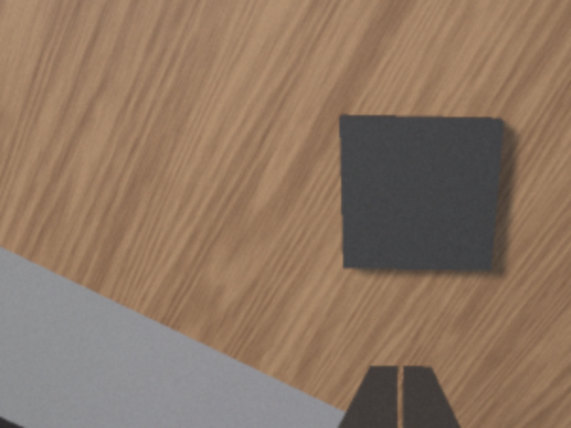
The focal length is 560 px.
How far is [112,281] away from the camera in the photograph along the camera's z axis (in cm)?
22.1

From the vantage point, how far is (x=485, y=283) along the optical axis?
19.2 centimetres

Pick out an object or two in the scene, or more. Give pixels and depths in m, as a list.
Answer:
- tile (419,191): 0.180 m

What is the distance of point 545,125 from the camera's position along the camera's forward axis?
0.171 m

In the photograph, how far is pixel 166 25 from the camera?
18.6 centimetres

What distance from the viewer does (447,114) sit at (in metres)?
0.176

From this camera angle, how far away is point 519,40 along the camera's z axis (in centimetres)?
16.5

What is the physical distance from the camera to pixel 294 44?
0.180 meters

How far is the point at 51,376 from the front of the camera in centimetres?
24.3
